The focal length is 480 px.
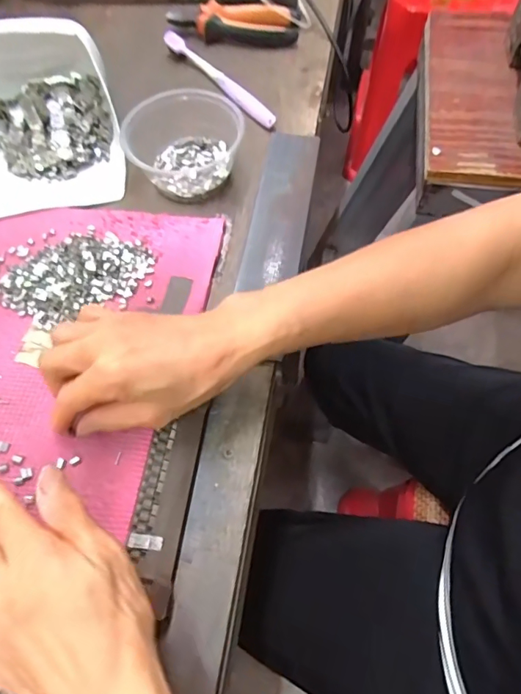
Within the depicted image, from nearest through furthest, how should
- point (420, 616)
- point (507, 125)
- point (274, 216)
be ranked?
point (274, 216) < point (420, 616) < point (507, 125)

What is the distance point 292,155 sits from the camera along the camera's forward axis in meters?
0.464

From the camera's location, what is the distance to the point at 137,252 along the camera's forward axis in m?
0.409

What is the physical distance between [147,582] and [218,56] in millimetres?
529

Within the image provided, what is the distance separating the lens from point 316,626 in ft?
1.651

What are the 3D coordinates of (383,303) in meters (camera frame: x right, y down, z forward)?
(0.080, -0.028, 0.316)

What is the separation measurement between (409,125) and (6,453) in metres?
0.746

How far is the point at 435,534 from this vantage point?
1.714 ft

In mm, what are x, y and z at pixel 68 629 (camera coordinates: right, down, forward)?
(-89, 132, 225)

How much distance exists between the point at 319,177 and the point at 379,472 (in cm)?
89.3

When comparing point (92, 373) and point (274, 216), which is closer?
point (92, 373)

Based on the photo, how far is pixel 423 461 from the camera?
56.6cm

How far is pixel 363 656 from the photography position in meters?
0.478

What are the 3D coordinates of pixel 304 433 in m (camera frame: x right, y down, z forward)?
(0.093, 0.185, 1.038)

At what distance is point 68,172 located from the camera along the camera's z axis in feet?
1.523

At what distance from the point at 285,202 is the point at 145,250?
5.26 inches

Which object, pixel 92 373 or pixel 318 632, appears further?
pixel 318 632

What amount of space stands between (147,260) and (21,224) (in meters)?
0.131

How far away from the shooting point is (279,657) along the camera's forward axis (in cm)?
49.7

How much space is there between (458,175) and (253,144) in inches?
8.62

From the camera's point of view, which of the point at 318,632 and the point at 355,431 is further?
the point at 355,431

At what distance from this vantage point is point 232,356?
0.299 meters

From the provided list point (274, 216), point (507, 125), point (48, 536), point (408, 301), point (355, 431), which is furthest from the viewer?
point (355, 431)
